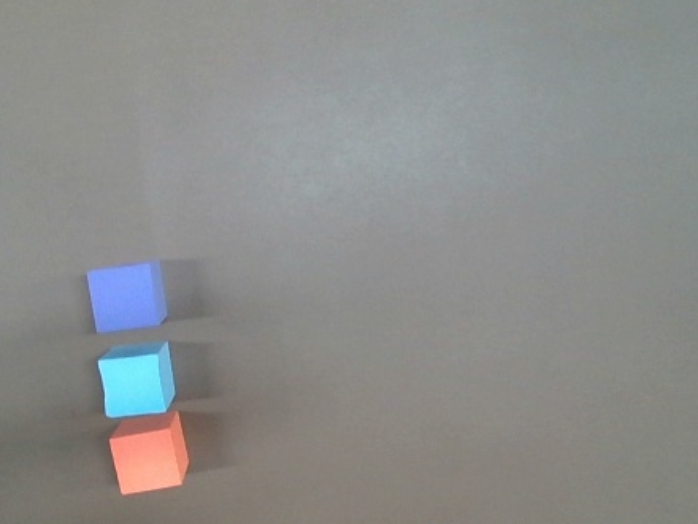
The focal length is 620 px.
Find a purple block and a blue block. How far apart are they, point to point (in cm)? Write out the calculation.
Purple block: at (127, 296), depth ≈ 58.1 cm
Blue block: at (134, 378), depth ≈ 59.1 cm
Difference in the image plane ≈ 7.9 cm
Depth difference = 59.1 − 58.1 = 1.0 cm
Distance = √(difference in the image plane² + depth difference²) = √(7.9² + 1.0²) = 8.0 cm
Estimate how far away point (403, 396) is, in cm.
66.9
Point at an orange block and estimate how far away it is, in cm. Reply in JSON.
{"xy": [146, 454], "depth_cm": 60.9}
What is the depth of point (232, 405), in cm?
66.6
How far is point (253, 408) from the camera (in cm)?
66.8
